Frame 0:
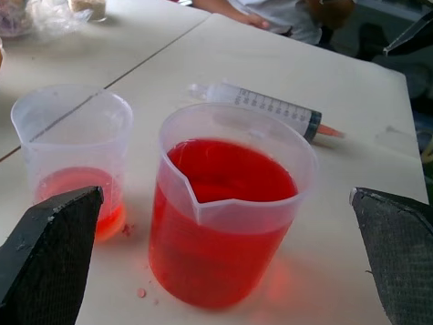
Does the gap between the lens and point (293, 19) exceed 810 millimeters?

Yes

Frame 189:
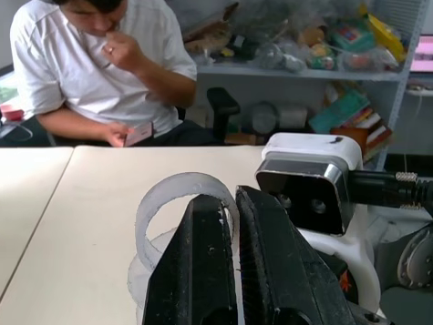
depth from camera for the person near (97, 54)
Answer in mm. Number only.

958

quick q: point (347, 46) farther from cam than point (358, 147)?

Yes

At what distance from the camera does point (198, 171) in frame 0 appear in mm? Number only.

252

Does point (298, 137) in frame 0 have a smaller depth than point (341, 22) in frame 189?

Yes

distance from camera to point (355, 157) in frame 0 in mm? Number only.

427

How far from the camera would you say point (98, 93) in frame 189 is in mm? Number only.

992

